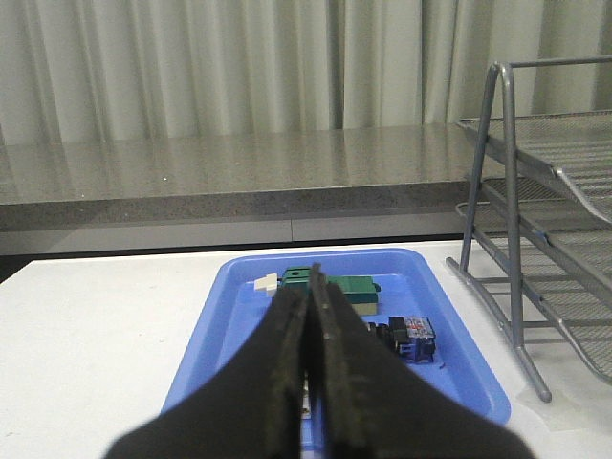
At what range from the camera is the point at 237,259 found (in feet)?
2.043

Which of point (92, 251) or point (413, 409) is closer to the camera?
point (413, 409)

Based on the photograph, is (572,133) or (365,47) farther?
(365,47)

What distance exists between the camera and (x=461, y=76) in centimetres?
126.7

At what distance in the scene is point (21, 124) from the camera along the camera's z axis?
4.262ft

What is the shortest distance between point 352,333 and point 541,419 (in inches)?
14.25

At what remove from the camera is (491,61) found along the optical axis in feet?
4.207

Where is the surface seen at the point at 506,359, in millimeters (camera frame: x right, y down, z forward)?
(188, 142, 446)

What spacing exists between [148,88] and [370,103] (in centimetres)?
61.7

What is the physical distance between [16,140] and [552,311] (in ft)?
4.546

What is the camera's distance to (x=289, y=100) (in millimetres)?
1310

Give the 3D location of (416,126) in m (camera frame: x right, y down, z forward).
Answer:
(0.293, -0.218, 1.254)

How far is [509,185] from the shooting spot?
0.420 metres

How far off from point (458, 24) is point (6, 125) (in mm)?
1240

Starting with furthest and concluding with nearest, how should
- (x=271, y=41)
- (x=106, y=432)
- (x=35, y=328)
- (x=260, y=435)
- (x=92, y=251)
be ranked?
(x=271, y=41) > (x=92, y=251) > (x=35, y=328) > (x=106, y=432) > (x=260, y=435)

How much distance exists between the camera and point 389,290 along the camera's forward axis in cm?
58.0

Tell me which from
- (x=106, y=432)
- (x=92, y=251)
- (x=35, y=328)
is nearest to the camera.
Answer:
(x=106, y=432)

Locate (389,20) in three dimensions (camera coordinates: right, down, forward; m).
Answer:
(0.212, -0.479, 1.205)

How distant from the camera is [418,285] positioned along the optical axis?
0.557 metres

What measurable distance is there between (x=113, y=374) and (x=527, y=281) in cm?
39.9

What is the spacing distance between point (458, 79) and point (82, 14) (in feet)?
3.312

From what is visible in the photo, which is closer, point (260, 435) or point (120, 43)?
point (260, 435)

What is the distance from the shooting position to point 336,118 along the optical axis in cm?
133.1
